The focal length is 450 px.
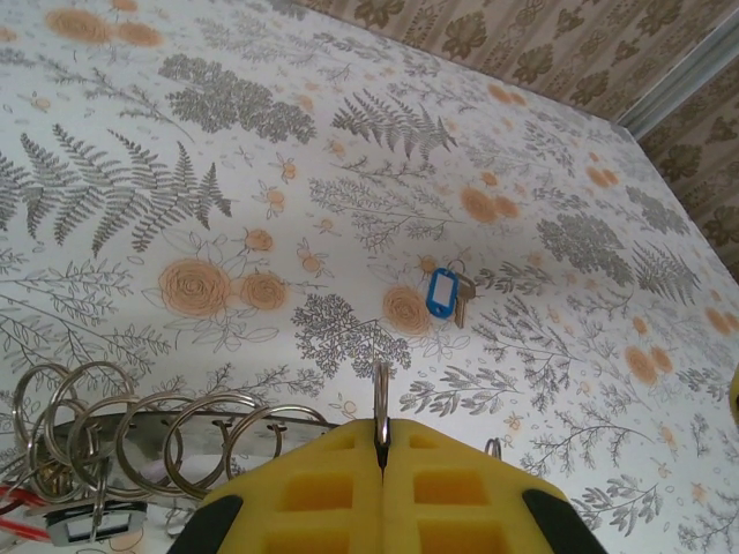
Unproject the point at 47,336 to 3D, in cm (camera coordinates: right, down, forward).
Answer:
(-15.9, 2.9, 21.7)

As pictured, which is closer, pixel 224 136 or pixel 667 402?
pixel 224 136

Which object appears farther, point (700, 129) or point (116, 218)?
point (700, 129)

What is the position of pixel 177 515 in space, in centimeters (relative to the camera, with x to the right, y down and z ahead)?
(-8.9, 10.8, 20.3)

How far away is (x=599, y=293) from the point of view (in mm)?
469

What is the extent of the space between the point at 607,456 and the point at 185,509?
1.001ft

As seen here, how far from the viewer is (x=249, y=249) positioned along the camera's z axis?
0.30 metres

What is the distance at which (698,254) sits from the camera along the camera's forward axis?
0.65m

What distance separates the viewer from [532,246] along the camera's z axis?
0.46m

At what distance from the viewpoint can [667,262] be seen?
23.07 inches

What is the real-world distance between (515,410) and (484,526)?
294 millimetres

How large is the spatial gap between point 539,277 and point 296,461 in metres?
0.40

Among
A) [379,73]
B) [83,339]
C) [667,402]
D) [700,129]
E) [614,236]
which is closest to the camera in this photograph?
[83,339]

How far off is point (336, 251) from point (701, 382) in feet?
1.36

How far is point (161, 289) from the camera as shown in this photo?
0.26 m

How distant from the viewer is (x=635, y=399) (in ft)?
1.31

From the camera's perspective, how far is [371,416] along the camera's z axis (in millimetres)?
273

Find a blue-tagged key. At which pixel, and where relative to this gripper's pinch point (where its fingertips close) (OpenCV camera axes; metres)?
(441, 290), offset (0.052, -0.024, 0.263)
